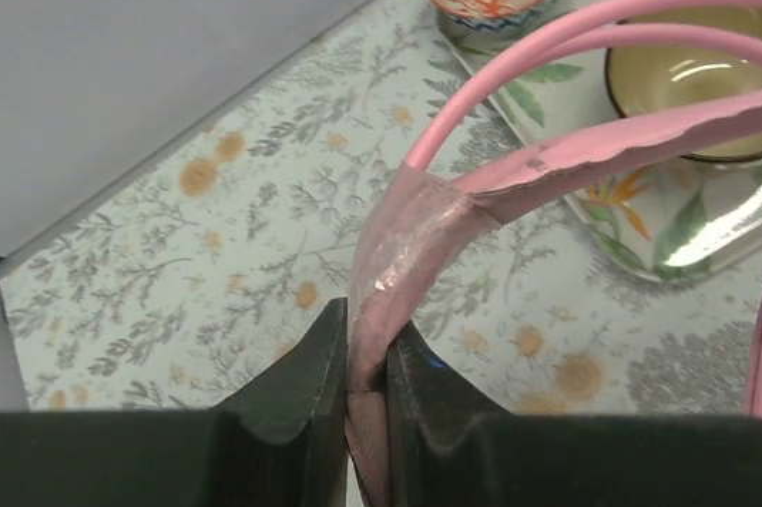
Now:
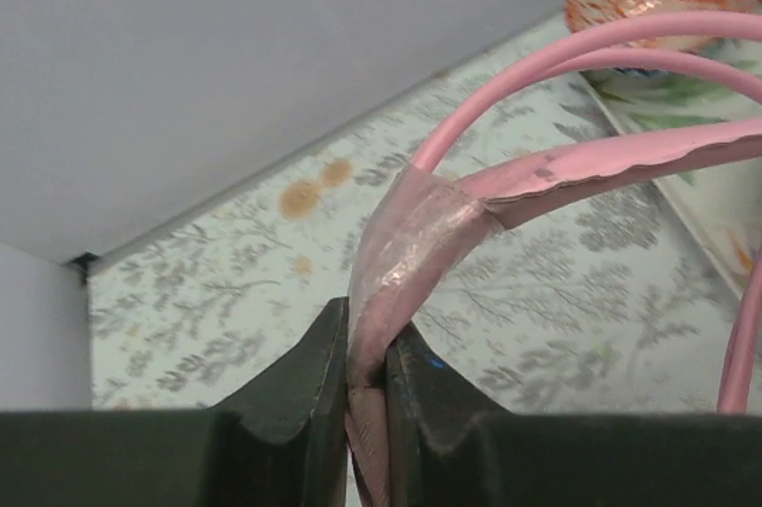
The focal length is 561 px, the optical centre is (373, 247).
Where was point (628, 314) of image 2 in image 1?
[501, 245]
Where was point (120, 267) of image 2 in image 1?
[29, 265]
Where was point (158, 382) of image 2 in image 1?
[90, 369]
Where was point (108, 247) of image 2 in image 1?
[13, 246]
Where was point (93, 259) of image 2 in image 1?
out of view
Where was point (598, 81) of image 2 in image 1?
[458, 37]
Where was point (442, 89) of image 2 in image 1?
[319, 54]
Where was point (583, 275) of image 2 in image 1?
hidden
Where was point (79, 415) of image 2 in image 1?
on the gripper
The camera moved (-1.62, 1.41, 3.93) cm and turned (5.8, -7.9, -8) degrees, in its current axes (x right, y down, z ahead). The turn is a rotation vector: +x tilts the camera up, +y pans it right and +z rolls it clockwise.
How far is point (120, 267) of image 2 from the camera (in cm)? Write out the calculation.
Match in image 1: (29, 265)
Lens distortion: small
Without the rotation = (29, 265) rotated by (-5.8, 7.9, 8) degrees = (123, 279)
Disparity in y = 279 - 267 = 12 px
Pixels from centre = 279 - 247 = 32 px
Depth = (focal length × move down - pixels from centre × move ahead) / disparity = (561 × 1.41 - 32 × 3.93) / 12 = (791.01 - 125.76) / 12 = 665.25 / 12 = 55.4 cm
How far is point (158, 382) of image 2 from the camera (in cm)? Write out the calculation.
Match in image 1: (90, 369)
Lens distortion: small
Without the rotation = (90, 369) rotated by (-5.8, 7.9, 8) degrees = (159, 386)
Disparity in y = 386 - 382 = 4 px, too small to triangulate
Depth by eye ≈ 47.0 cm
